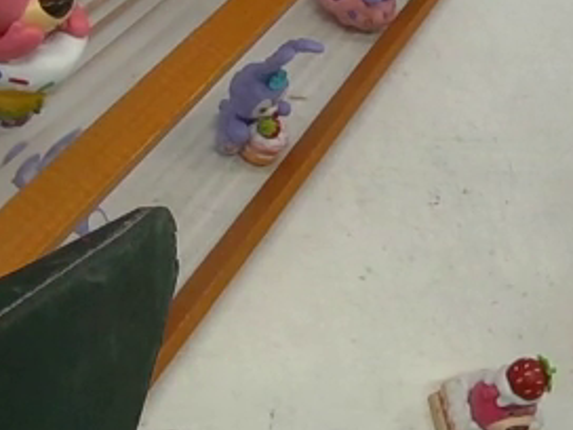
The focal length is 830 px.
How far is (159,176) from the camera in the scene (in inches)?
19.22

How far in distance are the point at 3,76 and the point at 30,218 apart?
45 mm

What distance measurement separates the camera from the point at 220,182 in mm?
498

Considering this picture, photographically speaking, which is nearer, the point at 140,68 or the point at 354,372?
the point at 140,68

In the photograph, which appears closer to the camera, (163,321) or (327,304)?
(163,321)

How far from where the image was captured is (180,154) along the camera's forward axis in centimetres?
49.9

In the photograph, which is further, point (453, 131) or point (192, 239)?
point (453, 131)

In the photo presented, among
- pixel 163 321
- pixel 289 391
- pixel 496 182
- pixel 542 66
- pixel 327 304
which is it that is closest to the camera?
pixel 163 321

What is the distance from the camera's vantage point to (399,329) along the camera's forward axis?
1.573 ft

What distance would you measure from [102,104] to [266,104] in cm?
17.5

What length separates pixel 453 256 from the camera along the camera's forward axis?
518mm

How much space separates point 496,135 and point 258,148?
189 millimetres

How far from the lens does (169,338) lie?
0.419m

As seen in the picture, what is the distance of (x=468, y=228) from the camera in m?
0.532

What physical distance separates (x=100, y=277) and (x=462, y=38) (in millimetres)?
551

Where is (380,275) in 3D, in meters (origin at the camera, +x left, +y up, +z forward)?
(-0.056, -0.035, 0.495)

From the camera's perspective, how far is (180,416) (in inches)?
16.68

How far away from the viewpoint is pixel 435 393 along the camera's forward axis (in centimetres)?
45.8

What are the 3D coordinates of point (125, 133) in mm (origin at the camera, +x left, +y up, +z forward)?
(56, 29, 304)

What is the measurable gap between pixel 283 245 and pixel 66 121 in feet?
0.671

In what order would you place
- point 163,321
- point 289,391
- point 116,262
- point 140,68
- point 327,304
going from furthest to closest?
1. point 327,304
2. point 289,391
3. point 140,68
4. point 163,321
5. point 116,262

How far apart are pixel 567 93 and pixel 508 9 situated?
0.301 ft

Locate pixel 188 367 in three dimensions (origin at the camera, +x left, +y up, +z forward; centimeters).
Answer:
(4.7, -7.6, 43.7)
